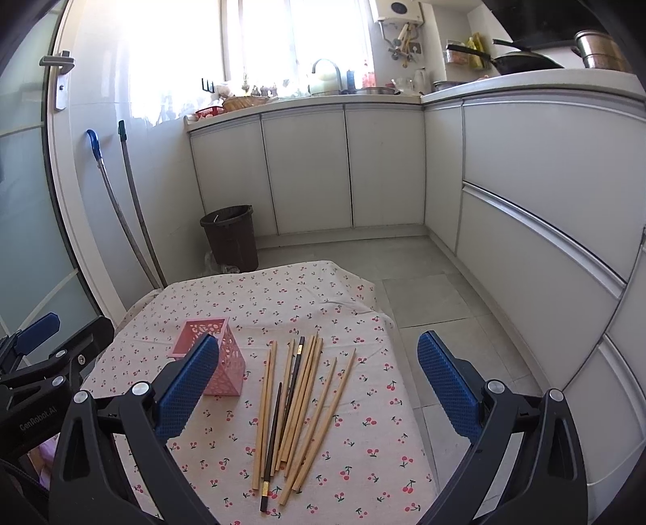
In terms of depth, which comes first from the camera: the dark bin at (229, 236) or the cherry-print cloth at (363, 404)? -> the cherry-print cloth
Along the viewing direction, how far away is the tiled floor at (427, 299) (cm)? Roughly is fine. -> 87 cm
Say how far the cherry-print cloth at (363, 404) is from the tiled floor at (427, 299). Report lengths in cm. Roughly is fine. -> 67 cm
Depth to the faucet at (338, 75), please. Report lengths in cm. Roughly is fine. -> 121 cm
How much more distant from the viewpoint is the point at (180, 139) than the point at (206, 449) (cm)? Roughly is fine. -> 73 cm
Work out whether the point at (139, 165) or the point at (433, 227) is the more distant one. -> the point at (433, 227)
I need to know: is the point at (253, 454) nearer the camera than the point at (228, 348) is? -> yes
